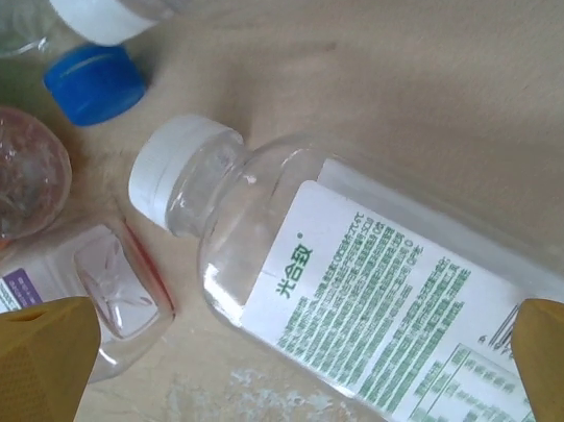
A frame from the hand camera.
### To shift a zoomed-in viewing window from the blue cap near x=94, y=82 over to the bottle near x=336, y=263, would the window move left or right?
right

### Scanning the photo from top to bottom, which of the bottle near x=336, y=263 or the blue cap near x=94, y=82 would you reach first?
the blue cap

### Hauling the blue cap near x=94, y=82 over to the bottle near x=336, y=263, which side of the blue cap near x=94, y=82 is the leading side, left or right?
right

